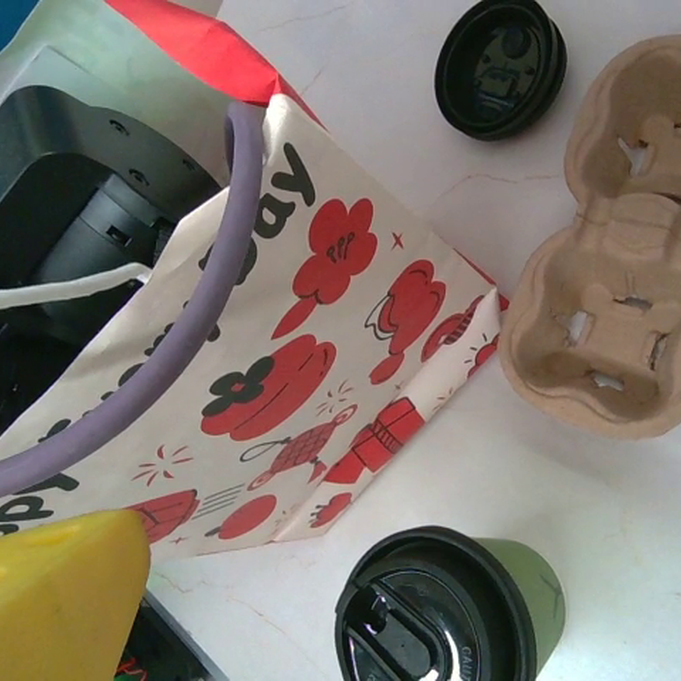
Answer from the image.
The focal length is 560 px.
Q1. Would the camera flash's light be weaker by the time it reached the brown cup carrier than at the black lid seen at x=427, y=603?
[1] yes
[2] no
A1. 1

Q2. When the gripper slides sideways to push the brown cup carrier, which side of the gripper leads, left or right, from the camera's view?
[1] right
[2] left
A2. 1

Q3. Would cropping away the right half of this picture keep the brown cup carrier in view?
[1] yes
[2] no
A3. 2

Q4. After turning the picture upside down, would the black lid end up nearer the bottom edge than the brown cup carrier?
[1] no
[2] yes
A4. 1

